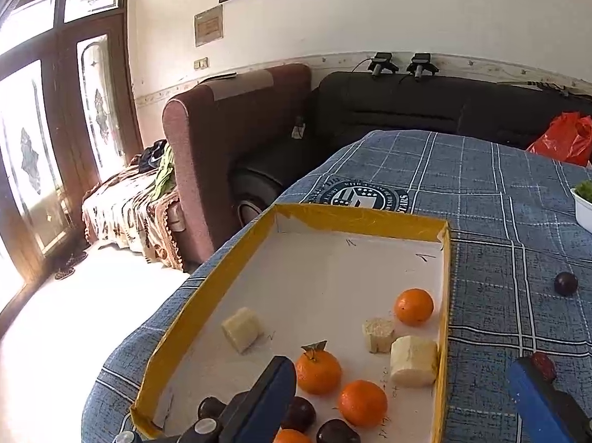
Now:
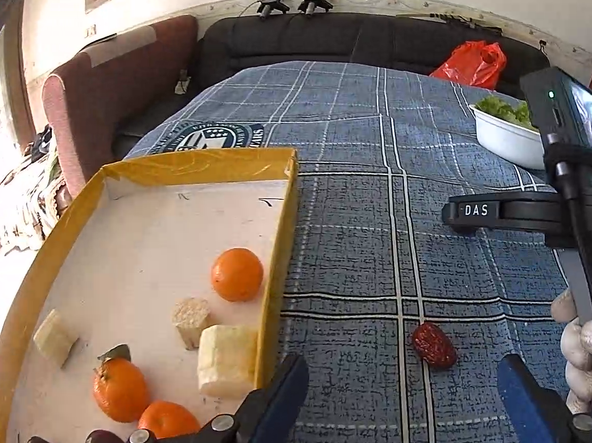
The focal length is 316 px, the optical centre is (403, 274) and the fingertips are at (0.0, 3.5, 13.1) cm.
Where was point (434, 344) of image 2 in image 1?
[544, 367]
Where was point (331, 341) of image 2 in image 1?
[476, 358]
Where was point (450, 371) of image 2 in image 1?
[550, 385]
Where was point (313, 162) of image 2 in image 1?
[455, 230]
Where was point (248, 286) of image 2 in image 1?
[423, 315]
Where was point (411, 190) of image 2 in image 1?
[528, 260]
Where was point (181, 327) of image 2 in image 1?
[373, 335]
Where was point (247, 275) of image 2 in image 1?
[424, 308]
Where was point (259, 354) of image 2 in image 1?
[442, 359]
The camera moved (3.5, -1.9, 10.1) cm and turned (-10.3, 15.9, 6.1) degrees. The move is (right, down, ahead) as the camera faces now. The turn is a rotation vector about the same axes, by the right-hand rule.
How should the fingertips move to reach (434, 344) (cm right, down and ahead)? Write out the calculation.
Same point in image 1: (544, 367)
Lens distortion: too large to triangulate
Estimated depth ≈ 18.0 cm
Right of the camera = (x − centre x) × depth / focal length = (434 − 403) × 18.0 / 316 = 1.8 cm
Down from the camera = (y − centre y) × depth / focal length = (344 − 274) × 18.0 / 316 = 4.0 cm
Offset = (right, down, depth) − fingertips = (1.8, 4.0, 18.0) − (0.0, 3.5, 13.1) = (1.8, 0.5, 4.9) cm
Would the fingertips close on that exact spot? no
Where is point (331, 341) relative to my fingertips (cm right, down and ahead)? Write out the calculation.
Same point in image 1: (476, 358)
Lens distortion: too large to triangulate
Estimated depth ≈ 18.3 cm
Right of the camera ≈ -4.3 cm
Down from the camera ≈ 4.0 cm
Offset = (right, down, depth) − fingertips = (-4.3, 4.0, 18.3) − (0.0, 3.5, 13.1) = (-4.3, 0.5, 5.2) cm
Would the fingertips close on that exact spot? no
